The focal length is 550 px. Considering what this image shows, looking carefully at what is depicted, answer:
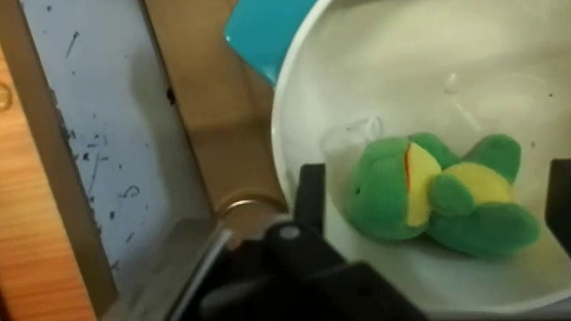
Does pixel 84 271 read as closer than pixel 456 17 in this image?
Yes

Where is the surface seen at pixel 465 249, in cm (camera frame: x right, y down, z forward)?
(5.6, 2.8, 16.8)

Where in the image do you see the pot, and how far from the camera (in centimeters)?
[534, 26], 17.7 centimeters

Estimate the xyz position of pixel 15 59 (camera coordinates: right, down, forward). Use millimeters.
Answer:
(-65, -25, 142)

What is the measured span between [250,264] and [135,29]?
4.75 inches

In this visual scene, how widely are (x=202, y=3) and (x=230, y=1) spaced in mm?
10

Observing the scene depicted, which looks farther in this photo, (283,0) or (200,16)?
(200,16)

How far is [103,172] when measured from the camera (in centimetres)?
17.1

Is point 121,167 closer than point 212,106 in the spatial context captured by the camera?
Yes

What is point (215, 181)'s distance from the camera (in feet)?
0.772

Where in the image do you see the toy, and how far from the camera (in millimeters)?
(451, 196), 164 millimeters

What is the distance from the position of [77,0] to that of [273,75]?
6.3cm

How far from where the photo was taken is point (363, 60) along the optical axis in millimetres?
192

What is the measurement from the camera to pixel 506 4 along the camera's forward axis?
0.176 metres

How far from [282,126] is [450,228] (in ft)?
0.199

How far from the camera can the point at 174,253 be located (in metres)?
0.115

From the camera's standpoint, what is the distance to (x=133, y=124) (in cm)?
19.2

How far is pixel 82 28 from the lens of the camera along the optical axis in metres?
0.172

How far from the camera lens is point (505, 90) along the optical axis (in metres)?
0.192
